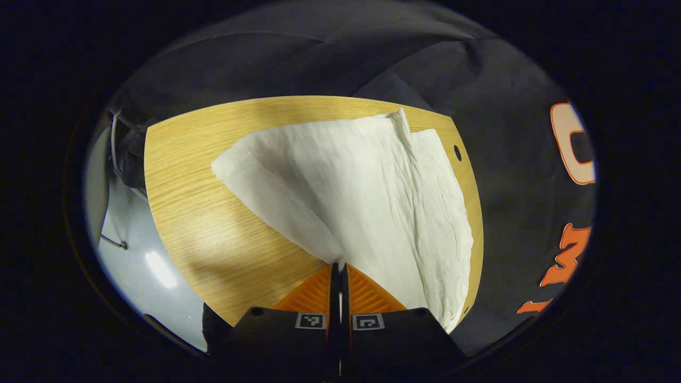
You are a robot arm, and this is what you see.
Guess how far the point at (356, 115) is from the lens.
approximately 199 mm

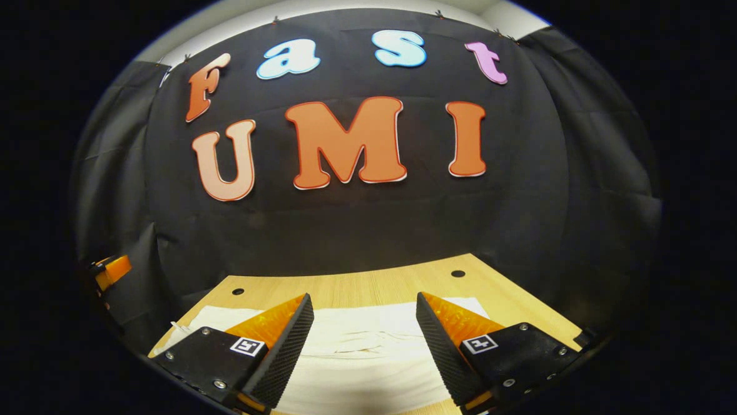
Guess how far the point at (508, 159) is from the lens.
approximately 656 mm

